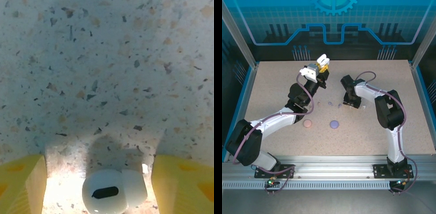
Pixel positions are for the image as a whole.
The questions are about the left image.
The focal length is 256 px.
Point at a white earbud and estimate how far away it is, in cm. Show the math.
Location: (112, 194)
Edges: (94, 173), (129, 207)
Size in the image = sqrt((129 - 94)^2 + (207 - 173)^2) = 49 px
Actual size: about 1.6 cm
Distance from the camera = focal length * actual size / size in the image = 256 * 1.6 / 49 = 8.4 cm
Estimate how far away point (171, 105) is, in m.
0.09
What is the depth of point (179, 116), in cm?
8.6
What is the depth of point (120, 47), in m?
0.08
